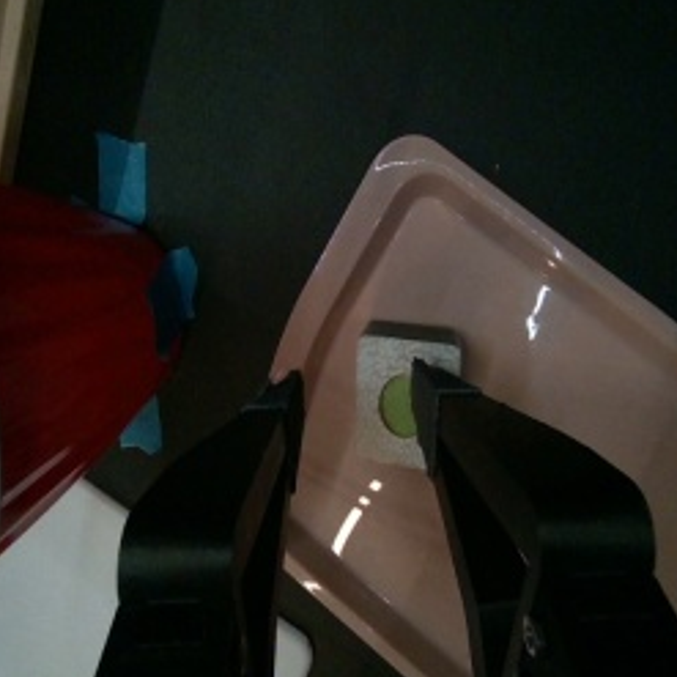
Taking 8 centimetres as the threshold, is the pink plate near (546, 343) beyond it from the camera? Yes
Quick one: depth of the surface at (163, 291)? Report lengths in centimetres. 15.9 centimetres
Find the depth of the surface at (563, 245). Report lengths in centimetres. 14.1 centimetres
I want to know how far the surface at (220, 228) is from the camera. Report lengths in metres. 0.170 metres
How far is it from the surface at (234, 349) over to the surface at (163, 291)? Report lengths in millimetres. 33 millimetres
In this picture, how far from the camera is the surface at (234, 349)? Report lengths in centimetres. 17.6 centimetres
